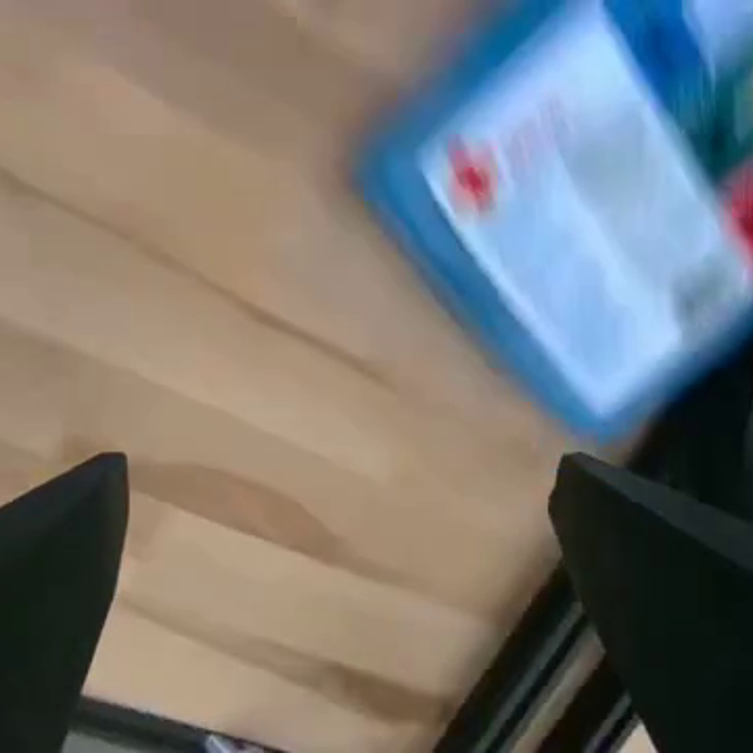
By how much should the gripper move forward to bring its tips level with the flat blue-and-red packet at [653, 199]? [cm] Only counting the approach direction, the flat blue-and-red packet at [653, 199] is forward of the fingertip plane by 14.0 cm.
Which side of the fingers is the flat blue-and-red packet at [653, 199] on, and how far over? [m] Laterally, the flat blue-and-red packet at [653, 199] lies away from the gripper tips by 0.111 m to the right.
